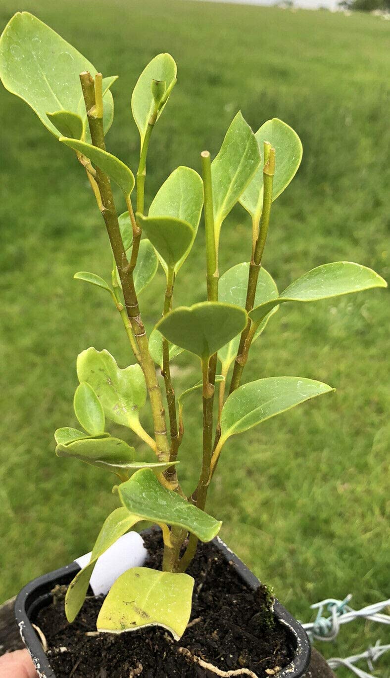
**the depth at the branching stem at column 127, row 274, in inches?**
Approximately 10.6 inches.

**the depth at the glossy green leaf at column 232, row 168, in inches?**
Approximately 10.0 inches.

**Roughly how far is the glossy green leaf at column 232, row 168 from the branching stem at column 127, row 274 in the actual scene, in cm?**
Approximately 5.0 centimeters.

